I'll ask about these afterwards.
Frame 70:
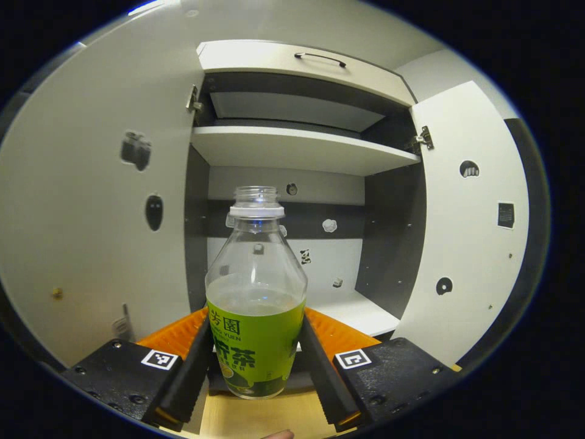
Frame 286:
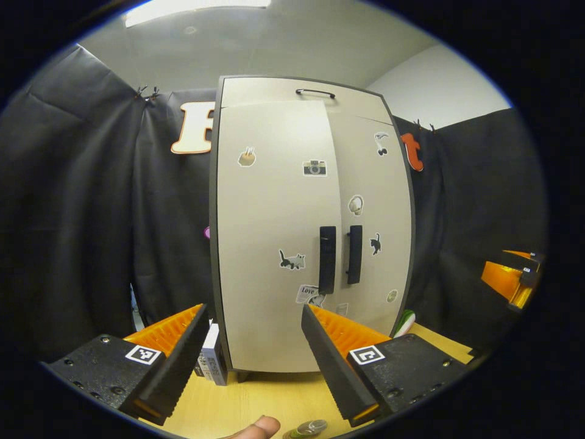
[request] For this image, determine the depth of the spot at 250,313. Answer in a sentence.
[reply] The camera is 0.370 meters from the spot at 250,313.
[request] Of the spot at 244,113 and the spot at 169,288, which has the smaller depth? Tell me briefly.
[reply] The spot at 244,113.
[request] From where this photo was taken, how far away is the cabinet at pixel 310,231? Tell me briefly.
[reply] Approximately 0.392 meters.
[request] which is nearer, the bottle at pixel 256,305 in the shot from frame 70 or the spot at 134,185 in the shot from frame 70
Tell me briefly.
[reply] the bottle at pixel 256,305 in the shot from frame 70
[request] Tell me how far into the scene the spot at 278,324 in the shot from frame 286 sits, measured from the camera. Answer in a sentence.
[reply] It's roughly 0.375 meters from the lens.
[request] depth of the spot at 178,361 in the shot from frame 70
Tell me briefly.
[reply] Roughly 0.053 meters.
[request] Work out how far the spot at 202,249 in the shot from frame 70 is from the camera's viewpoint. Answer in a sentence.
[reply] It's roughly 0.442 meters from the lens.
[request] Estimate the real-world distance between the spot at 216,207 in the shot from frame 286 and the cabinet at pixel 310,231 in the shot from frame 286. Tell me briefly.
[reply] Around 0.201 meters.
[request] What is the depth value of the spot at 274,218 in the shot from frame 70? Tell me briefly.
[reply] Approximately 0.110 meters.
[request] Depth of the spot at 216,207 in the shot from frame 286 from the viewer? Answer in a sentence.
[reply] The camera is 0.379 meters from the spot at 216,207 in the shot from frame 286.
